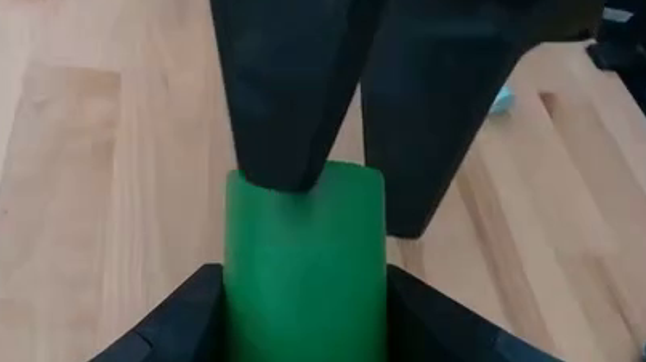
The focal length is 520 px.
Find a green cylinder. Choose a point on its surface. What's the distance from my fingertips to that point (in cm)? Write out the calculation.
Where the fingertips would meet: at (297, 297), depth ≈ 11.0 cm
Green cylinder: at (305, 313), depth ≈ 8.2 cm
Forward = object depth − fingertip depth = 8.2 − 11.0 = -2.8 cm
Right of the fingertips ≈ -0.1 cm
Down from the fingertips ≈ -0.2 cm
Straight-line distance = √(forward² + right² + down²) = √((-2.8)² + (-0.1)² + (-0.2)²) = 2.8 cm
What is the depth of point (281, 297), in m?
0.08
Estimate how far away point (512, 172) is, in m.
0.31
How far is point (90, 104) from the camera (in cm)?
26.3
